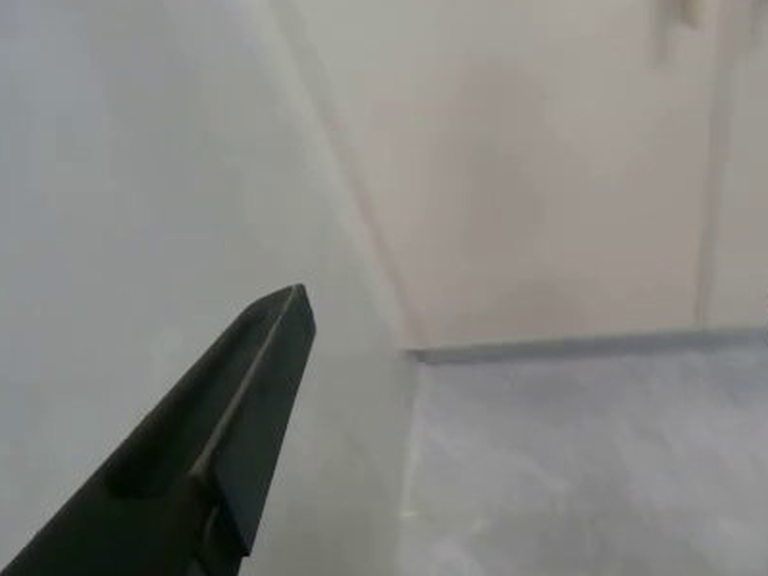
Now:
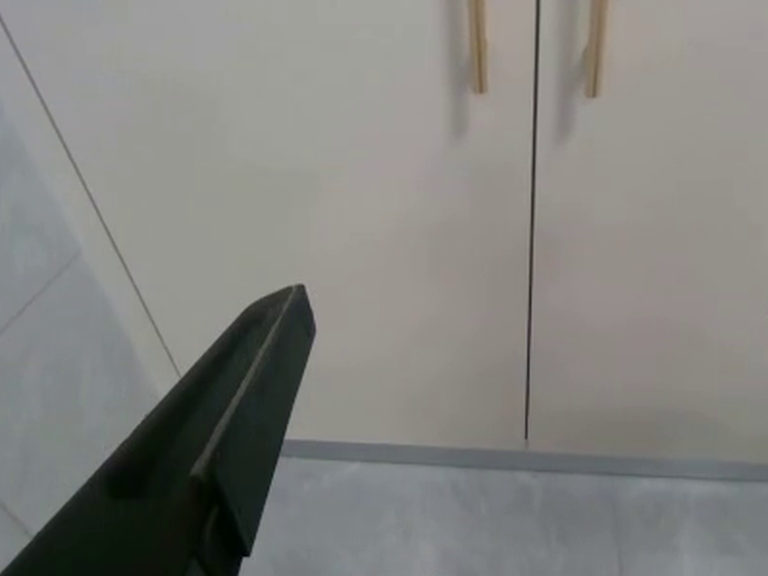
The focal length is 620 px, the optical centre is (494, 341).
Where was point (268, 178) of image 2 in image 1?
[499, 126]
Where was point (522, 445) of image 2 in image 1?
[699, 327]
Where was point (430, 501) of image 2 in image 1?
[612, 384]
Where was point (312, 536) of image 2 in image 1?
[521, 422]
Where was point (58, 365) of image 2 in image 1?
[339, 302]
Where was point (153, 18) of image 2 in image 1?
[416, 9]
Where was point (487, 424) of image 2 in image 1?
[667, 310]
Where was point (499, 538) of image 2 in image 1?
[678, 406]
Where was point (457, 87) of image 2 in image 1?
[665, 28]
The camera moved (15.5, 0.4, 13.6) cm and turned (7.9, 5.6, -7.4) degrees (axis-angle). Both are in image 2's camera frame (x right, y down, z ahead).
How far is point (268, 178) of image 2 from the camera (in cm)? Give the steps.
Same point in image 1: (499, 126)
Lens distortion: small
Without the rotation = (499, 126) rotated by (-7.9, -5.6, 7.4) degrees = (461, 216)
Shift in x = 461 − 268 = 193 px
Pixels from centre = 461 − 494 = -33 px
Depth = (focal length × move right − pixels from centre × move ahead) / shift = (620 × 15.5 − (-33) × 13.6) / 193 = (9610 − (-448.8)) / 193 = 10058.8 / 193 = 52.1 cm
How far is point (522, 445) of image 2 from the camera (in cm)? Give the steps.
Same point in image 1: (699, 327)
Lens distortion: small
Without the rotation = (699, 327) rotated by (-7.9, -5.6, 7.4) degrees = (630, 434)
Shift in x = 630 − 522 = 108 px
Pixels from centre = 630 − 494 = 136 px
Depth = (focal length × move right − pixels from centre × move ahead) / shift = (620 × 15.5 − 136 × 13.6) / 108 = (9610 − 1849.6) / 108 = 7760.4 / 108 = 71.9 cm
